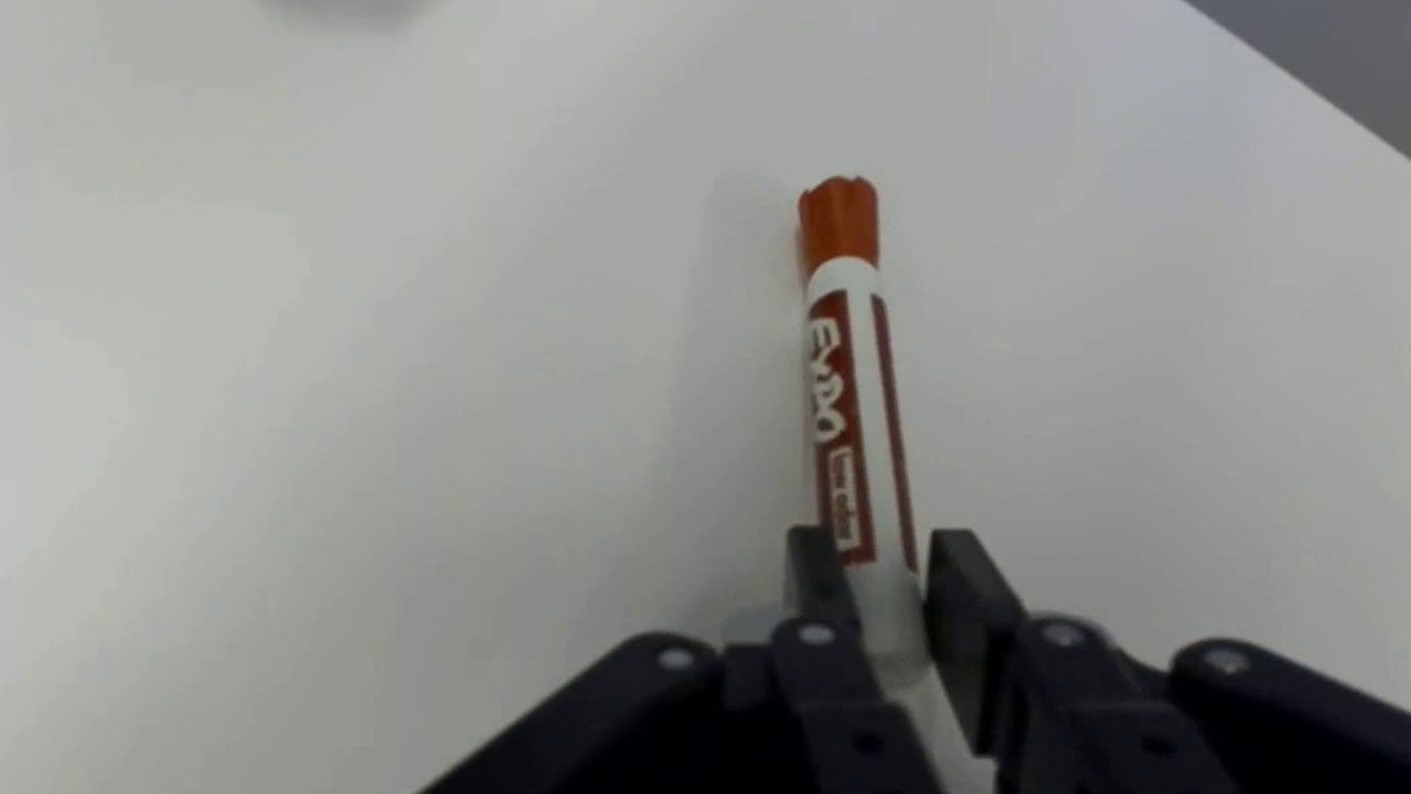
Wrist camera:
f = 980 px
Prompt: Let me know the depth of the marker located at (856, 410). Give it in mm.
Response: I'd estimate 194 millimeters.

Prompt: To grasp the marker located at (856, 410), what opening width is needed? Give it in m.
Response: Around 0.017 meters across.

